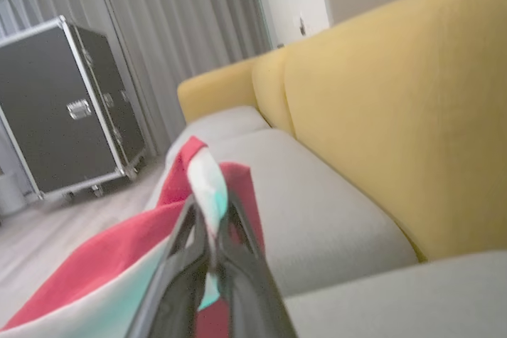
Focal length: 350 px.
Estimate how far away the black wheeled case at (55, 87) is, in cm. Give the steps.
Real size ≈ 125.2 cm
Endpoints: (32, 28), (98, 193)
Size in pixels = √((98 - 32)² + (193 - 28)²) = 178 px
Distance = focal length × real size / size in pixels = 350 × 125.2 / 178 = 246.2 cm
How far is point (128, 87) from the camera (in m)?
3.50
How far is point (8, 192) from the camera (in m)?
3.05
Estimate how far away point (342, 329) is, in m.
0.35
